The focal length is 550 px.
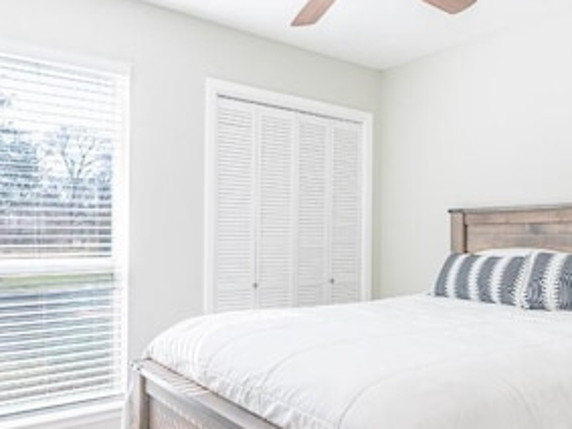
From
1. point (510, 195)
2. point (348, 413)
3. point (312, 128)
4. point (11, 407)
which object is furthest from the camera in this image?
point (312, 128)

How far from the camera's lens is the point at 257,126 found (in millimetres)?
3787

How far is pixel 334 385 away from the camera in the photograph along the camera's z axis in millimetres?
1428

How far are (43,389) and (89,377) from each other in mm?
244

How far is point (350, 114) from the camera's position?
4.28 m

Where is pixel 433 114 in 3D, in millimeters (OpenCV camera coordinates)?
(1107, -740, 4045)

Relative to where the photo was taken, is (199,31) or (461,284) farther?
(199,31)

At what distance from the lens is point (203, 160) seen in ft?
11.5

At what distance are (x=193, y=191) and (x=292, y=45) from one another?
134cm

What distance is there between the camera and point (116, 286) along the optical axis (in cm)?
319

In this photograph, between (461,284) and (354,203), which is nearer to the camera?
(461,284)

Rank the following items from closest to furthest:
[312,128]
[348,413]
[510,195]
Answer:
[348,413], [510,195], [312,128]

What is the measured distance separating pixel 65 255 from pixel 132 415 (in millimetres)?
1099

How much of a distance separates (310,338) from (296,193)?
224 centimetres

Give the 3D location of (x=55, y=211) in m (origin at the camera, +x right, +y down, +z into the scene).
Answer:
(-1.22, -0.01, 3.00)

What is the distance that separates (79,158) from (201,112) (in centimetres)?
82

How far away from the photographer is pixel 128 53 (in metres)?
3.26

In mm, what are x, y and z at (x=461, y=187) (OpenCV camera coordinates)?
(1243, -188, 3786)

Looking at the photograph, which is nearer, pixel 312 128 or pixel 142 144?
pixel 142 144

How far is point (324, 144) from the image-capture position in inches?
163

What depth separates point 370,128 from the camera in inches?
174

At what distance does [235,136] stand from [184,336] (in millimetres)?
1835

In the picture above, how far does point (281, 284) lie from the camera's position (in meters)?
3.88
